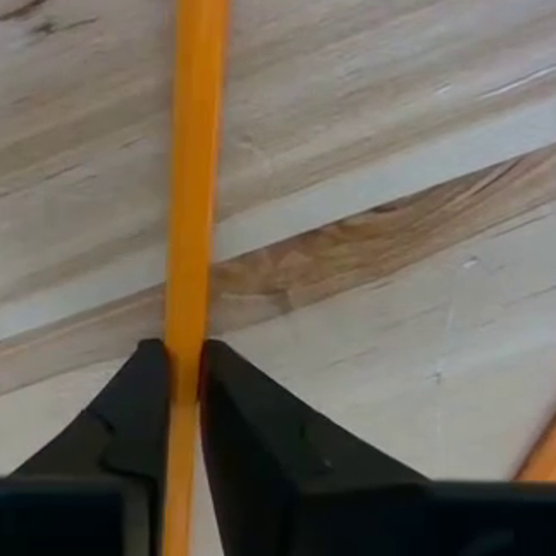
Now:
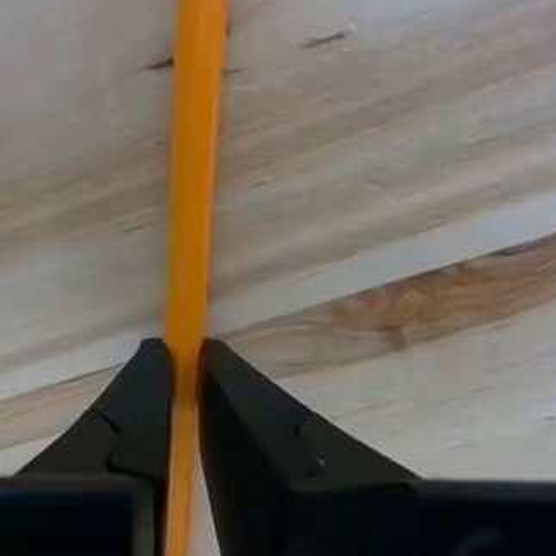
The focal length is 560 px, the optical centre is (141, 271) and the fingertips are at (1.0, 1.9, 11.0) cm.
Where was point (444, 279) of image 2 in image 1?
[325, 238]
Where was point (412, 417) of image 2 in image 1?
[303, 380]
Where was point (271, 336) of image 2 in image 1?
[157, 303]
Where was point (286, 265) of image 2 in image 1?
[163, 230]
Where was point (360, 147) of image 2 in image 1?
[227, 102]
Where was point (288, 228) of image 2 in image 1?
[161, 190]
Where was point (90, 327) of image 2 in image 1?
out of view
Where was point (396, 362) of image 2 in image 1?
[284, 325]
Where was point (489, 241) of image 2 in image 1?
[367, 198]
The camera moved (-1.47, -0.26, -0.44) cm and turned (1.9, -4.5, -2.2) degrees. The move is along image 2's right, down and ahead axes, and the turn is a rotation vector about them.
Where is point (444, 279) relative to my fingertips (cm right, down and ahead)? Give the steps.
Match in image 1: (325, 238)
Lens distortion: small
Without the rotation = (325, 238) rotated by (-1.9, 4.5, 2.2) degrees = (376, 264)
Shift in x = 376 − 444 = -68 px
Pixels from centre = 376 − 141 = 235 px
Depth = (focal length × move right − pixels from centre × move ahead) / shift = (560 × (-1.47) − 235 × (-0.44)) / (-68) = (-823.2 − (-103.4)) / (-68) = -719.8 / (-68) = 10.6 cm
Right of the camera = (x − centre x) × depth / focal length = (444 − 141) × 10.6 / 560 = 5.7 cm
Down from the camera = (y − centre y) × depth / focal length = (279 − 271) × 10.6 / 560 = 0.2 cm
Offset = (right, down, depth) − fingertips = (5.7, 0.2, 10.6) − (1.0, 1.9, 11.0) = (4.7, -1.7, -0.4) cm
Between the fingers? maybe
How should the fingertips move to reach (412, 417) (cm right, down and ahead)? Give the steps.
Match in image 1: (303, 380)
Lens distortion: small
Without the rotation = (303, 380) rotated by (-1.9, 4.5, 2.2) degrees = (348, 410)
Shift in x = 348 − 412 = -64 px
Pixels from centre = 348 − 141 = 207 px
Depth = (focal length × move right − pixels from centre × move ahead) / shift = (560 × (-1.47) − 207 × (-0.44)) / (-64) = (-823.2 − (-91.08)) / (-64) = -732.12 / (-64) = 11.4 cm
Right of the camera = (x − centre x) × depth / focal length = (412 − 141) × 11.4 / 560 = 5.5 cm
Down from the camera = (y − centre y) × depth / focal length = (417 − 271) × 11.4 / 560 = 3.0 cm
Offset = (right, down, depth) − fingertips = (5.5, 3.0, 11.4) − (1.0, 1.9, 11.0) = (4.5, 1.1, 0.4) cm
Between the fingers? maybe
